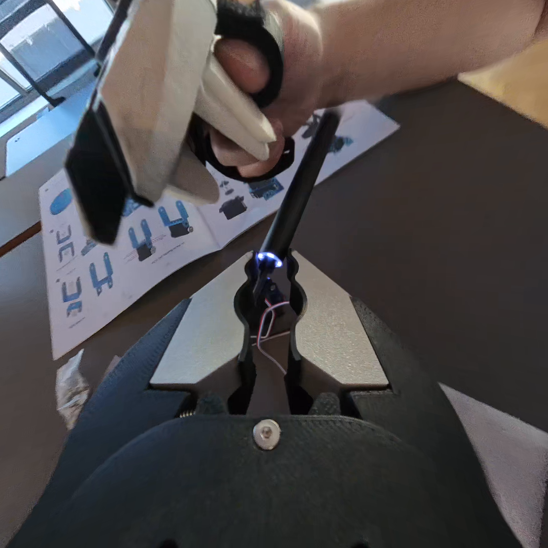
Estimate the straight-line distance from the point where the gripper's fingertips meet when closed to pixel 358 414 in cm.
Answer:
11.0

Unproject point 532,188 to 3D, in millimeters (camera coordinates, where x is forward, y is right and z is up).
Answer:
(172, 194, 64)

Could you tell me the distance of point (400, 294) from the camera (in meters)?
0.17

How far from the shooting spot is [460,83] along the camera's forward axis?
0.22 metres

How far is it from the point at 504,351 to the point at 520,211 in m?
0.10

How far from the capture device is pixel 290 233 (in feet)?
0.47

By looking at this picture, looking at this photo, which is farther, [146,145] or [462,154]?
[462,154]

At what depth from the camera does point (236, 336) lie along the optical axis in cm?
7.8

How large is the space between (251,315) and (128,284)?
0.14 metres

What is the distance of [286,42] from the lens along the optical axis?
0.400ft

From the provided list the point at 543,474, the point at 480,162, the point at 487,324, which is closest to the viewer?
the point at 543,474

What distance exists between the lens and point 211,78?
0.247 feet

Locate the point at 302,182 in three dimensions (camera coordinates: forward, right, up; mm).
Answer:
(148, 19, 59)

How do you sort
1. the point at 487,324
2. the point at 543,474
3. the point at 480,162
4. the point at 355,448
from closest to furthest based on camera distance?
1. the point at 355,448
2. the point at 543,474
3. the point at 487,324
4. the point at 480,162

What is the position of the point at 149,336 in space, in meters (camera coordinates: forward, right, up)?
(0.079, -0.043, -0.021)

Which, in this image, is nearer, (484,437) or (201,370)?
(201,370)

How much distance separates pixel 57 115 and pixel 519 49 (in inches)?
76.99

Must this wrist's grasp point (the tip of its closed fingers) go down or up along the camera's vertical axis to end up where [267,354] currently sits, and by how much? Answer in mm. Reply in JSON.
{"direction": "down", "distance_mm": 78}

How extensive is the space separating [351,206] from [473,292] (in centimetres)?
11.2

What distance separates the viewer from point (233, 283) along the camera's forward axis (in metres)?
0.10

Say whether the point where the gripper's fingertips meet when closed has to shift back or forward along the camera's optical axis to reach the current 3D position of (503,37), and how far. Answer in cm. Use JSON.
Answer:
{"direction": "forward", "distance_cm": 4.7}

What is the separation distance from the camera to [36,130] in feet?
4.31

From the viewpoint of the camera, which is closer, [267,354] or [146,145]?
[146,145]

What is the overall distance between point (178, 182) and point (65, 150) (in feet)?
1.42

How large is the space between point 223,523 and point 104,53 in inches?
6.65

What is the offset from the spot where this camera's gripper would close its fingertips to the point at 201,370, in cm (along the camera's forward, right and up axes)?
(-8.5, -2.1, -4.3)

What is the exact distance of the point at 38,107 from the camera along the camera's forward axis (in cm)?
216.9
